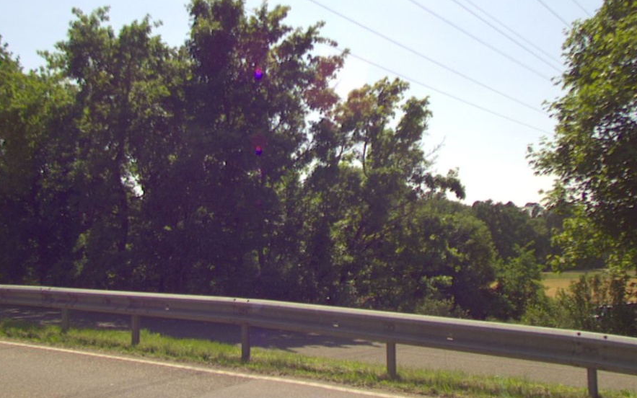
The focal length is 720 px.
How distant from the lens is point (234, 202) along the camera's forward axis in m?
15.5

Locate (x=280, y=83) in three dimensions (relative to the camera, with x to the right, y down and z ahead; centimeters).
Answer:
(-90, -258, 1662)

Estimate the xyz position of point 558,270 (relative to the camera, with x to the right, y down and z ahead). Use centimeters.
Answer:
(494, 147, 1550)

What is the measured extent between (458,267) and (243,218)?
20.3ft

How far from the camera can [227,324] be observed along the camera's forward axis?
28.7ft

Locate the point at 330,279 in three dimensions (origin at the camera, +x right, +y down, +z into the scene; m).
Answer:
(0.24, 1.82, 16.70)

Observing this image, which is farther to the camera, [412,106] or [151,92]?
[151,92]

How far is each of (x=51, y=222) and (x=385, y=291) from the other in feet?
32.5

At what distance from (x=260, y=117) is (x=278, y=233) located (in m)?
2.79

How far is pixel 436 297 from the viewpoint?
16.4m

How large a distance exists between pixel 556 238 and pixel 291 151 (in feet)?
17.8

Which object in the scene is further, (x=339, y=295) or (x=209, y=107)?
(x=209, y=107)

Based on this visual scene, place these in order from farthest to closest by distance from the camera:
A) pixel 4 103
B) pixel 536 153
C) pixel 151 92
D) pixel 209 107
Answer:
1. pixel 151 92
2. pixel 4 103
3. pixel 209 107
4. pixel 536 153

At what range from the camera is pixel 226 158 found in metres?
17.6

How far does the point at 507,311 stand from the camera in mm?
51037

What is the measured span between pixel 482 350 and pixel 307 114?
10446 millimetres

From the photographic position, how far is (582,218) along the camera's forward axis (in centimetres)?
1410

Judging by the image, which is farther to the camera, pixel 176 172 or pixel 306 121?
pixel 306 121

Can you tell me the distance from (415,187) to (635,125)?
5.93 metres

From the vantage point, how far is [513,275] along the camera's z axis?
55830 millimetres

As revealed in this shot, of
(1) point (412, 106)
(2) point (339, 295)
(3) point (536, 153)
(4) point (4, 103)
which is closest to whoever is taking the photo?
(3) point (536, 153)

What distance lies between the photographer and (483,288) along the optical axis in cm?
5377

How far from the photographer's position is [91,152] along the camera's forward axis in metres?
18.6
